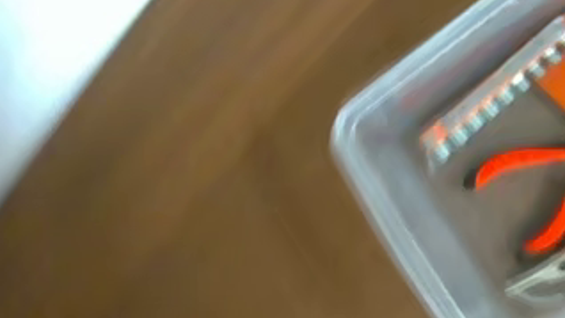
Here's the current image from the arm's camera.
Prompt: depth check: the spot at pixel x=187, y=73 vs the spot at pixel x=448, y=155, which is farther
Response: Between the spot at pixel x=448, y=155 and the spot at pixel x=187, y=73, the one that lies farther from the camera is the spot at pixel x=187, y=73.

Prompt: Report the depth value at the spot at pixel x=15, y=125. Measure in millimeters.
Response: From the viewpoint of this photo, the spot at pixel x=15, y=125 is 524 millimetres away.

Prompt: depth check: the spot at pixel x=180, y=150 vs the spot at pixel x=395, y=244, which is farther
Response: Between the spot at pixel x=180, y=150 and the spot at pixel x=395, y=244, the object deeper in the scene is the spot at pixel x=180, y=150.

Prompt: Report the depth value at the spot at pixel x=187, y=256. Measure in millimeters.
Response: Seen from the camera, the spot at pixel x=187, y=256 lies at a depth of 488 millimetres.

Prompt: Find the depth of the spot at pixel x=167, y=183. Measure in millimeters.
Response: The spot at pixel x=167, y=183 is at a depth of 498 millimetres.

